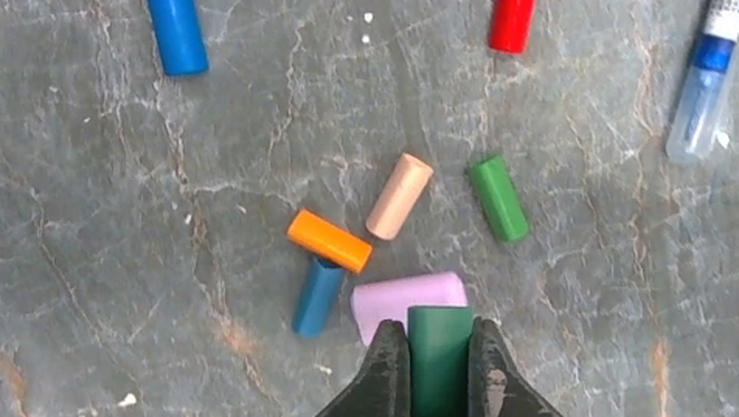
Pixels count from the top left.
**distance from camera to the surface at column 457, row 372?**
4.2 inches

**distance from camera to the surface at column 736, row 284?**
9.3 inches

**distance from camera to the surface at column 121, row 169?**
10.5 inches

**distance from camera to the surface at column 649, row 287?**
9.5 inches

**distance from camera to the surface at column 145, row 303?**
11.0 inches

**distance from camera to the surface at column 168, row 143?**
10.3 inches

